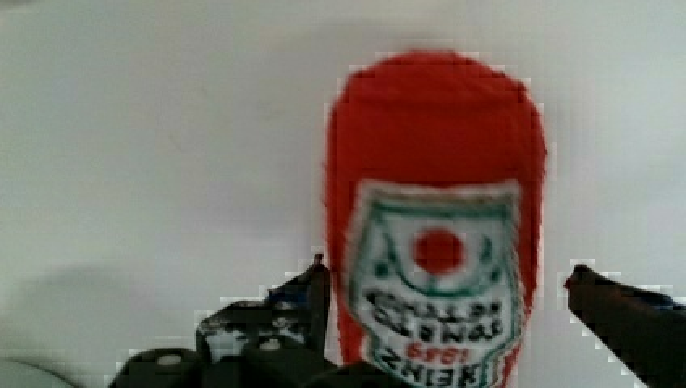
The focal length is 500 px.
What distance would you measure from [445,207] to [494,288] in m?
0.029

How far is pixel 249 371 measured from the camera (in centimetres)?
9.9

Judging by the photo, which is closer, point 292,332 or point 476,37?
point 292,332

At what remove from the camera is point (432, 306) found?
0.152 m

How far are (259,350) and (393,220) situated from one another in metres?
0.065

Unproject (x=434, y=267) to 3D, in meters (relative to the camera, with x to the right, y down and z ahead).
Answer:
(0.025, 0.024, 0.151)

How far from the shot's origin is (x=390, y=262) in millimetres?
153

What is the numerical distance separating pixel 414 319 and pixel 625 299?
0.059 metres

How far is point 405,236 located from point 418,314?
2.4cm

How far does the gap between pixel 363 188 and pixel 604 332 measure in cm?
8.4

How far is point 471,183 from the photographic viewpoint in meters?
0.151

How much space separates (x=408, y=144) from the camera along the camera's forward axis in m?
0.152

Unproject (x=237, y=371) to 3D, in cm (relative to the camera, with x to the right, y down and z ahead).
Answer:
(-2.3, 3.7, 10.1)

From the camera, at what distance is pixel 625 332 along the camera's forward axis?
0.450 ft

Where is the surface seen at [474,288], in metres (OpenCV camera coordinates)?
(0.038, 0.030, 0.152)

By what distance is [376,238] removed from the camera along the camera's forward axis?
15.4 cm

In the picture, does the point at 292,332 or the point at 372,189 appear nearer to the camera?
the point at 292,332

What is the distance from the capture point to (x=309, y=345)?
0.371 ft

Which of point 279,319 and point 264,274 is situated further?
point 264,274

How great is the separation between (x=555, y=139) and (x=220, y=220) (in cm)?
12.6

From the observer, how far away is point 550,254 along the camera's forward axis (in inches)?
7.35
